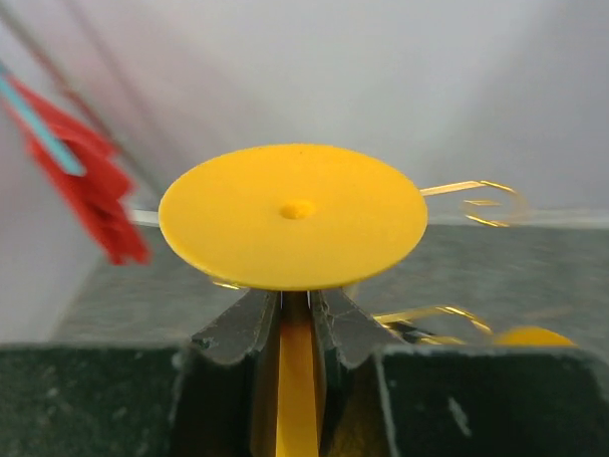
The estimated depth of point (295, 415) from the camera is 114 millimetres.
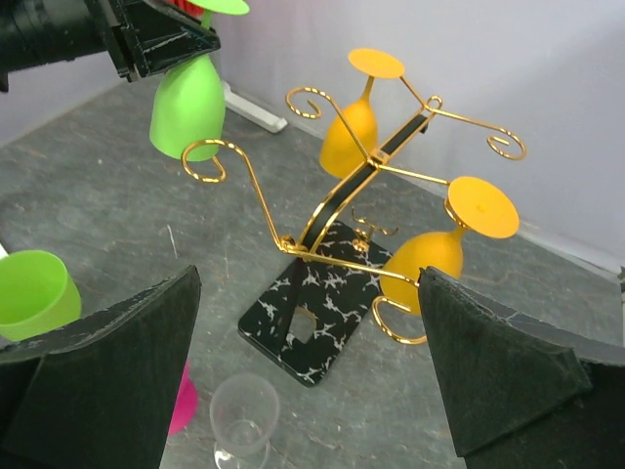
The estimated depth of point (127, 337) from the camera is 90 millimetres.
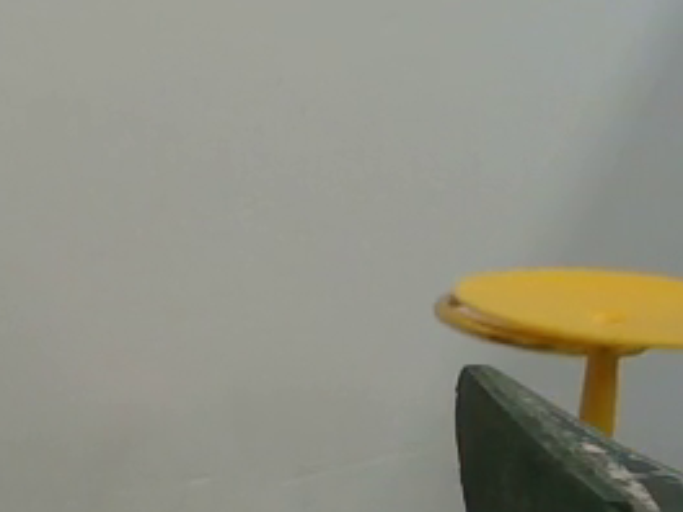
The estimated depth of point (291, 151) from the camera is 411 millimetres.
